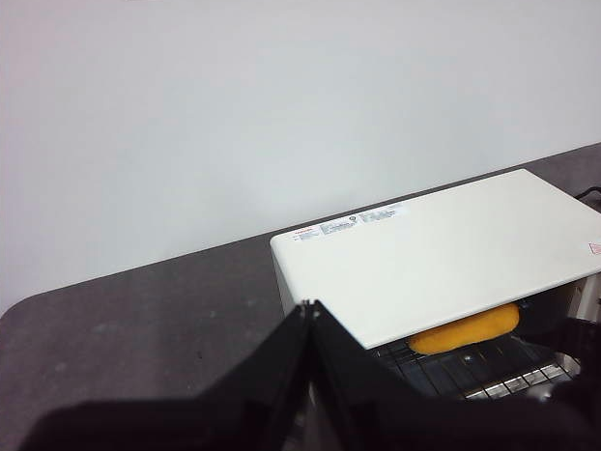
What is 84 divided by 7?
It is 12
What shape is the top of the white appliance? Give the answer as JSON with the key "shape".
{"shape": "rectangular"}
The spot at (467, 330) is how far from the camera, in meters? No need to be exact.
Estimated at 0.40 m.
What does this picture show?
A white toaster oven sits on a dark surface against a pale wall, with a dark gripper in the foreground.
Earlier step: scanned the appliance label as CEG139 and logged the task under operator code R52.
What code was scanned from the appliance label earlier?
The label was scanned as CEG139.
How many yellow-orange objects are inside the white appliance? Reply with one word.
One
